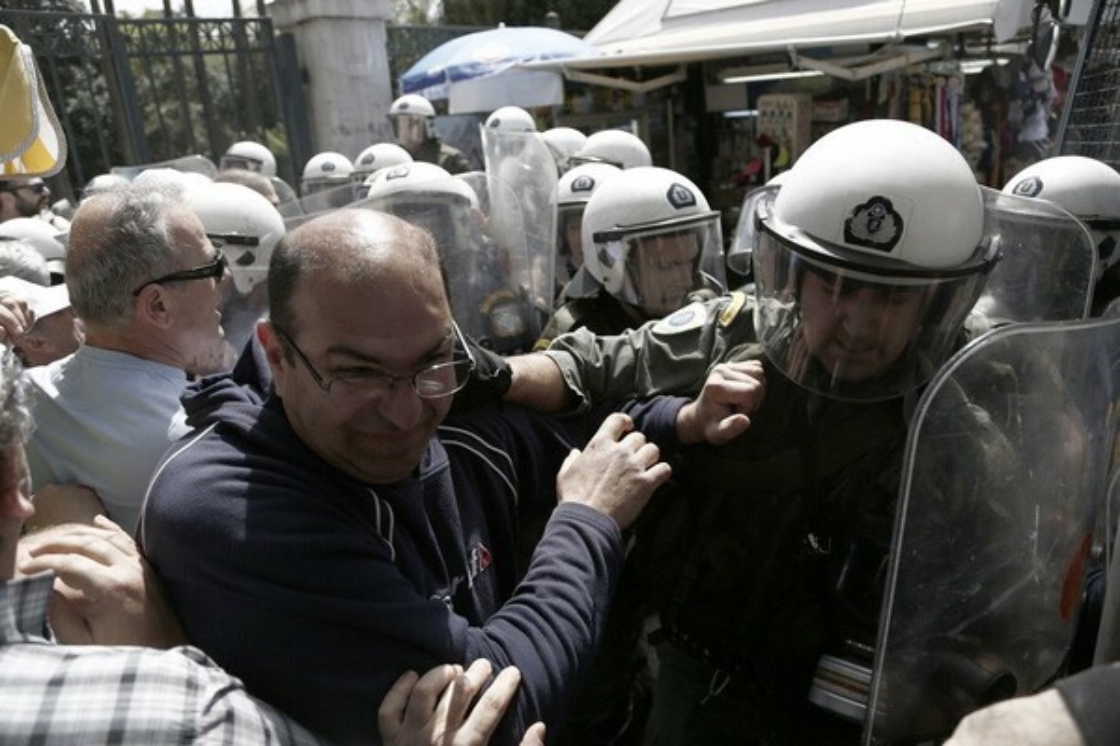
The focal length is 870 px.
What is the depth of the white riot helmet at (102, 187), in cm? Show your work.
Edges: (80, 198), (129, 182)
True size ≈ 33.0 cm
Size in pixels = √((129 − 80)² + (198 − 182)²) = 52 px
Distance = focal length × true size / size in pixels = 870 × 33.0 / 52 = 552.1 cm
